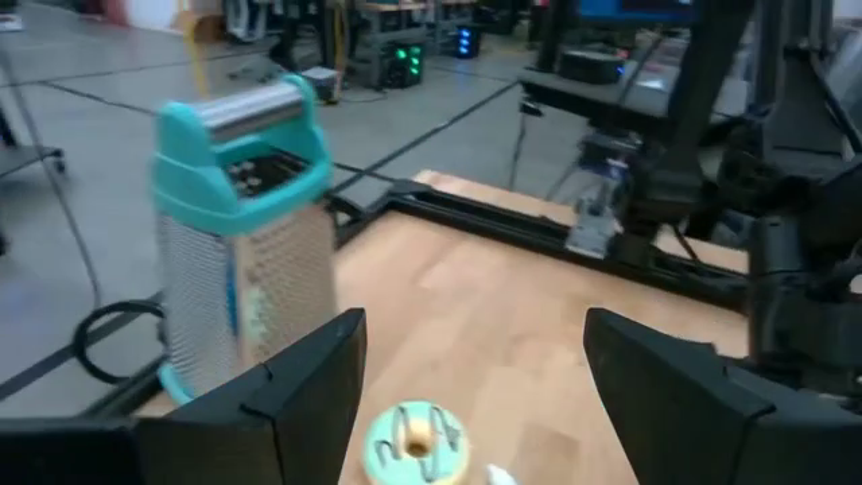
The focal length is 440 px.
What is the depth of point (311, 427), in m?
0.07
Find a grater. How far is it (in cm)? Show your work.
Position in the image: (244, 162)
Edges: (160, 242), (333, 236)
Size in the image = √((333 - 160)² + (242 - 236)²) = 173 px
Physical size ≈ 12.2 cm
Distance from the camera = focal length · physical size / size in the image = 440 · 12.2 / 173 = 31.0 cm
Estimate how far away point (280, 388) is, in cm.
6.6
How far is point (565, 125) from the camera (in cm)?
380.3
